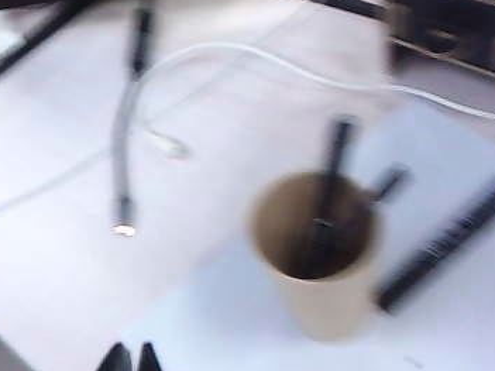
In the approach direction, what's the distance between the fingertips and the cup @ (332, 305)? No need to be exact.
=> ~18 cm.
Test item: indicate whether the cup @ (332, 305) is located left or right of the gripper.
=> Right.
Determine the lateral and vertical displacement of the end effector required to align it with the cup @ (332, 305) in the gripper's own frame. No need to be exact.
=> Right: 8 cm / down: 20 cm.
